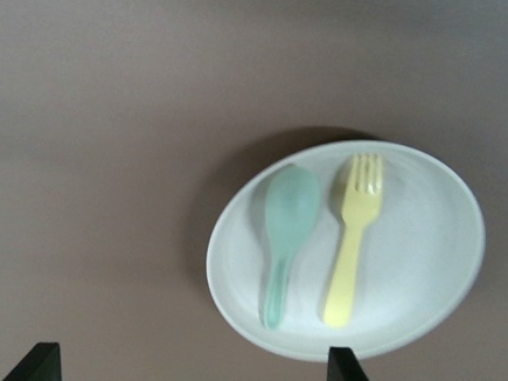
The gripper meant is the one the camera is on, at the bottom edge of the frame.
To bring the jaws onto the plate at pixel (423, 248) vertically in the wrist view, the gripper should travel 1.0 cm up.
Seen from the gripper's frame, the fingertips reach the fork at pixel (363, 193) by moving 10.7 cm right, 5.4 cm up and 15.5 cm forward.
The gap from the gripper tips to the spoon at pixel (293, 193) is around 16.4 cm.
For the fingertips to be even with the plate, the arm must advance 18.7 cm.
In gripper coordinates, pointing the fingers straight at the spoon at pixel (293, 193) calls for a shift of 5.7 cm right and 5.5 cm up.
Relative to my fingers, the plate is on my right.
